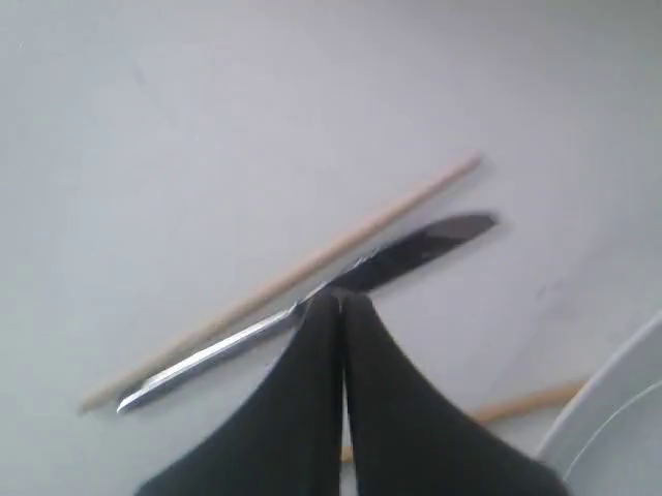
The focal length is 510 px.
I need to move sideways to line up with the steel knife @ x=409, y=256, and the move is 3.8 cm right.
The distance from the fingertips to the wooden chopstick @ x=290, y=276 is 13.4 cm.
Depth-wise, along the approach, the steel knife @ x=409, y=256 lies in front of the fingers by 12.5 cm.
